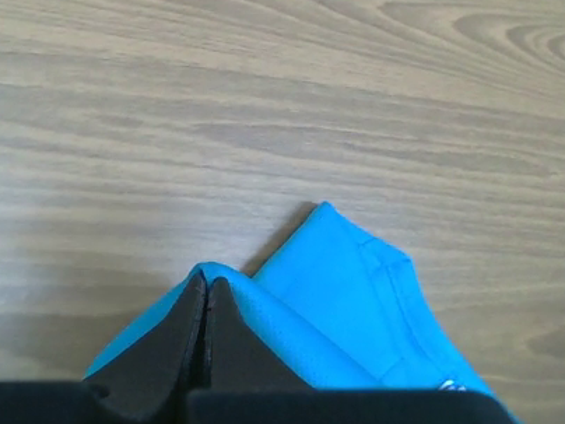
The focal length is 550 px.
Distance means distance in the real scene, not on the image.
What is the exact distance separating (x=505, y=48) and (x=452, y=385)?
0.605 feet

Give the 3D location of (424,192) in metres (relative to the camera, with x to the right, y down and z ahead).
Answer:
(0.072, -0.010, 0.289)

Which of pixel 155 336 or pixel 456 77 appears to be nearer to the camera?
pixel 155 336

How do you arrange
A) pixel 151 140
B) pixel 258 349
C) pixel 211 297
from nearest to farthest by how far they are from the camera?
1. pixel 258 349
2. pixel 211 297
3. pixel 151 140

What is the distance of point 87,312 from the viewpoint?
8.74 inches

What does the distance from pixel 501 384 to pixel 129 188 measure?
219mm

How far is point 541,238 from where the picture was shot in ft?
1.038

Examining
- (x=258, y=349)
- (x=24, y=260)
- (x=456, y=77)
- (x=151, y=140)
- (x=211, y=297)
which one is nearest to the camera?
(x=258, y=349)

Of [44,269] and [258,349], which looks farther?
[44,269]

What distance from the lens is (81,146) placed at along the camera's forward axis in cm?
22.5

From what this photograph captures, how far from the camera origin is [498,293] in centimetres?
30.3

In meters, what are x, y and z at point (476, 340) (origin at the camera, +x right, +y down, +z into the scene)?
(0.101, 0.068, 0.295)

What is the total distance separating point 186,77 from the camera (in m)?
0.245

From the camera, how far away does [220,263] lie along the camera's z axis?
0.243m

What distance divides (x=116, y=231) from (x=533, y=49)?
0.828ft

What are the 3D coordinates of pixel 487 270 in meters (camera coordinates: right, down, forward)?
(0.108, 0.031, 0.301)

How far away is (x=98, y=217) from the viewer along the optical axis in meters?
0.226

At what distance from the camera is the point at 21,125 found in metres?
0.217

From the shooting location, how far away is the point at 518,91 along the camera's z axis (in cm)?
31.6

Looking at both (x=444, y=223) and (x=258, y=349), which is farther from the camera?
(x=444, y=223)

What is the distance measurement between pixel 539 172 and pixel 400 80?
0.099 meters

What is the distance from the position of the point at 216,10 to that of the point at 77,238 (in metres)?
0.121

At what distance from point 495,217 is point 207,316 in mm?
233
